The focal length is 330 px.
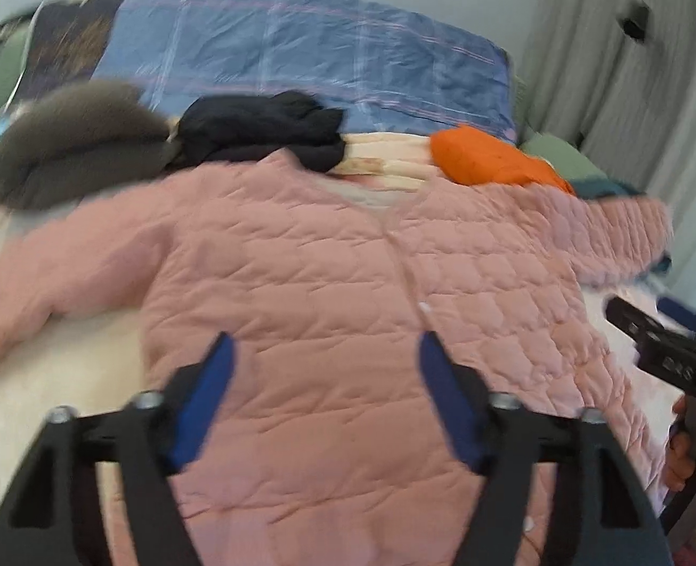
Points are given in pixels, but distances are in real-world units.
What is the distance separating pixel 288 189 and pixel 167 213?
0.135 meters

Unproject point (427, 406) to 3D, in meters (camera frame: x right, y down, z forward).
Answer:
(0.054, 0.085, 0.208)

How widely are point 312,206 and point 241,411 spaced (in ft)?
0.759

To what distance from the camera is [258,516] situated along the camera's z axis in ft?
0.440

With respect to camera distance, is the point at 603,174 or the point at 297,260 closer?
the point at 297,260

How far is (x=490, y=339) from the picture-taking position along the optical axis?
272 millimetres

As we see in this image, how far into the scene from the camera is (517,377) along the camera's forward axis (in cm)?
24.5

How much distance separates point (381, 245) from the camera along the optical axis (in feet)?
1.086

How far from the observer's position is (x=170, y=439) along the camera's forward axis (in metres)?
0.064

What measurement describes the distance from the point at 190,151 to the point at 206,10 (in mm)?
830

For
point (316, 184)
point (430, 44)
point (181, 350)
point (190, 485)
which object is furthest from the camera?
point (430, 44)

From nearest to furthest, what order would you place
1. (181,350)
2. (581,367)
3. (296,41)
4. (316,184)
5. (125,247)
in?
(181,350) → (125,247) → (581,367) → (316,184) → (296,41)

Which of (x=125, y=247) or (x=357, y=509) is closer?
(x=357, y=509)

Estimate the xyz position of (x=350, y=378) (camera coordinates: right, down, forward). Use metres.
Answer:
(0.002, 0.064, 0.212)

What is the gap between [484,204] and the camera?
1.386 feet

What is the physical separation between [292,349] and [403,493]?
0.119 meters

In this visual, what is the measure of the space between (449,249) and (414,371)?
0.572 feet

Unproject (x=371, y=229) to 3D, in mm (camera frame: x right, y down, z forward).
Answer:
(26, -57, 347)

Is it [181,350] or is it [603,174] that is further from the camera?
[603,174]

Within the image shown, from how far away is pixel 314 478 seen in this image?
158mm

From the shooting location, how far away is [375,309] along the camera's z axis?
0.875 feet

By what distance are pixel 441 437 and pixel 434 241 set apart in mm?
225

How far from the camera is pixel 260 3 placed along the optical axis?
0.754 m
